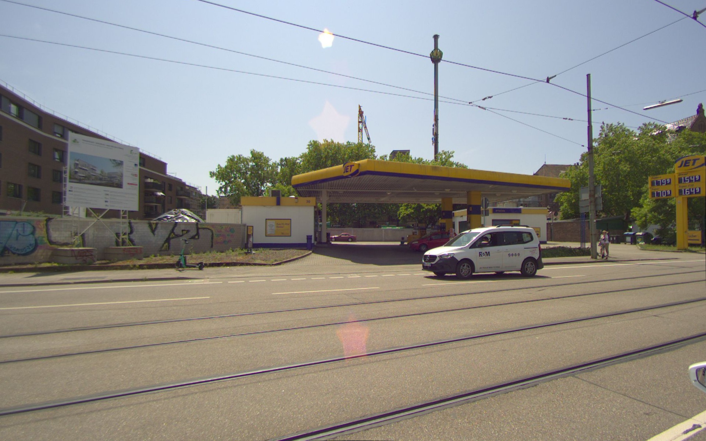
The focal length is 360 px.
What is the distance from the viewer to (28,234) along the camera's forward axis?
1499 cm

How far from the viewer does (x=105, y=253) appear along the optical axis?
56.3 feet

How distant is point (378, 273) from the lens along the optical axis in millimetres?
14041

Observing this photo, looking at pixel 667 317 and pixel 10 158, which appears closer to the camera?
pixel 667 317

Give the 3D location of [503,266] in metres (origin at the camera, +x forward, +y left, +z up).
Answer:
(12.91, -5.28, -1.48)

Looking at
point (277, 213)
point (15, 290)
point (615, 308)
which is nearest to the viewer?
point (615, 308)

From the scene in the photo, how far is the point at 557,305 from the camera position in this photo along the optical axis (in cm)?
749

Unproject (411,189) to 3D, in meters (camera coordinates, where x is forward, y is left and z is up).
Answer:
(30.25, -4.65, 2.70)

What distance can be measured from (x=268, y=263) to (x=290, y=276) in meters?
4.44

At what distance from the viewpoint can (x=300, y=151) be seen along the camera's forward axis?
244 ft

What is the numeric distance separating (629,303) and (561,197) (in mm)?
55624

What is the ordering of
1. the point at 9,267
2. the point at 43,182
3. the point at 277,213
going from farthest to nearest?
the point at 43,182 > the point at 277,213 > the point at 9,267

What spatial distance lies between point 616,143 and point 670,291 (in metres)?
56.6

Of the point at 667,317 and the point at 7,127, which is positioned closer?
the point at 667,317

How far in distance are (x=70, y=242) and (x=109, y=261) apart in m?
2.85

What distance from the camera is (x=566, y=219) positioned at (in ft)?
186

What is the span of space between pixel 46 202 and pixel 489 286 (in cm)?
6068

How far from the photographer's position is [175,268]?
14694mm

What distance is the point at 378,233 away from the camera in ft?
191

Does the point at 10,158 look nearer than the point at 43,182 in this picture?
Yes

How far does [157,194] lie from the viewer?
7588 centimetres

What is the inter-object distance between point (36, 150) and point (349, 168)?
49830mm

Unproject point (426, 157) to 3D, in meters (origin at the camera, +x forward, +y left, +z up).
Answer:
(72.98, -14.33, 12.69)
